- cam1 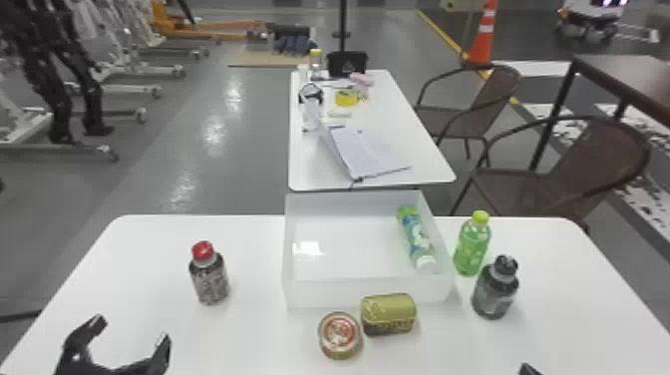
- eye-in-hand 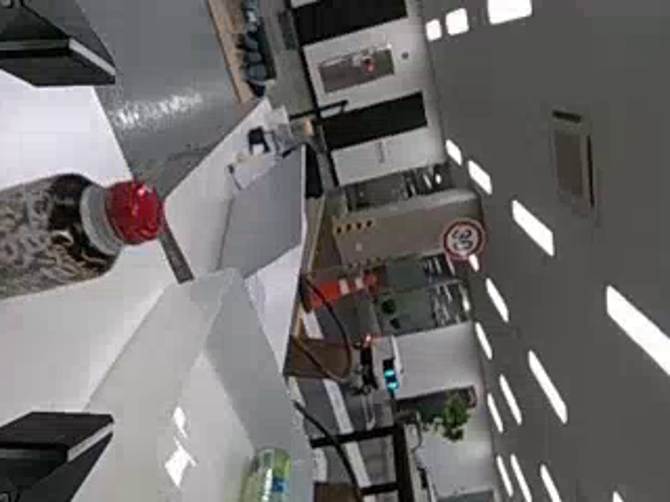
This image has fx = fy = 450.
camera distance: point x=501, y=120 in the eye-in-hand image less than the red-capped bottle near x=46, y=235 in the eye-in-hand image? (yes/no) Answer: No
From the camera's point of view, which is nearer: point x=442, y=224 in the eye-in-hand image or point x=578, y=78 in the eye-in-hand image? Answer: point x=578, y=78 in the eye-in-hand image
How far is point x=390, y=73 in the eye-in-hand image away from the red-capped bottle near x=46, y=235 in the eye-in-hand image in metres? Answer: 9.57
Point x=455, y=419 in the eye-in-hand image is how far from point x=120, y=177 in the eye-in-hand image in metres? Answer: 8.66
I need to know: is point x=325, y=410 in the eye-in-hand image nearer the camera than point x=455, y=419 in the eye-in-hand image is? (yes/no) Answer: Yes
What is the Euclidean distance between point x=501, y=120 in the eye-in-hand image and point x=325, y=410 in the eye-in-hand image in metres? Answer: 4.01
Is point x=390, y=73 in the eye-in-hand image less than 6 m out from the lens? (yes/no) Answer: No
